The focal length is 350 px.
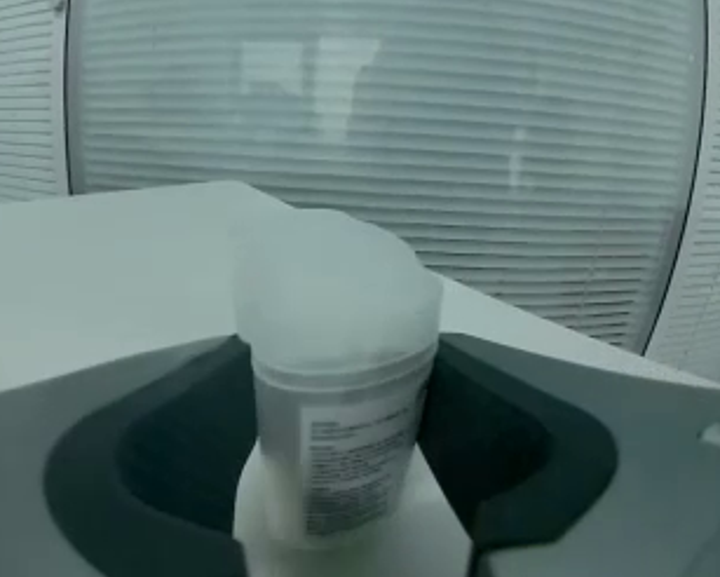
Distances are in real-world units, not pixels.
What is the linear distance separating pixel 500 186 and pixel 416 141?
0.466 feet

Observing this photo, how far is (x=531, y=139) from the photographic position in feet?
1.465

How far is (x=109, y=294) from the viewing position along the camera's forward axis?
0.680 feet

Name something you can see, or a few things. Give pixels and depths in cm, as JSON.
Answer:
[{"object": "container", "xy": [334, 409], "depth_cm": 8.2}]

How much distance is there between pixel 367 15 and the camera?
0.370 m

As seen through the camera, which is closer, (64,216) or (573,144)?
(64,216)

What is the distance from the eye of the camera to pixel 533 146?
0.451m

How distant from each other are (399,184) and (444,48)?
202mm

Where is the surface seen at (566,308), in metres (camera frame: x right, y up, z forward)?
(0.348, -0.050, 0.582)

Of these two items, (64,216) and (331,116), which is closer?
(64,216)

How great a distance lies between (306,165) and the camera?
478 millimetres

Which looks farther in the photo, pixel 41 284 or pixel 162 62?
pixel 162 62

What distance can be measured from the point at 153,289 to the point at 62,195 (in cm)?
48.5

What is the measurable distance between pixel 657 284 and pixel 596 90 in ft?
1.228

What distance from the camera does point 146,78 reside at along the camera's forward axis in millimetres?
414

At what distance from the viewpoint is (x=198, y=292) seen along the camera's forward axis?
228 mm

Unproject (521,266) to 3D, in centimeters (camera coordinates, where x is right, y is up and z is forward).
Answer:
(25.3, 2.5, 54.4)

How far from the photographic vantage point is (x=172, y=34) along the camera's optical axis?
1.248 ft
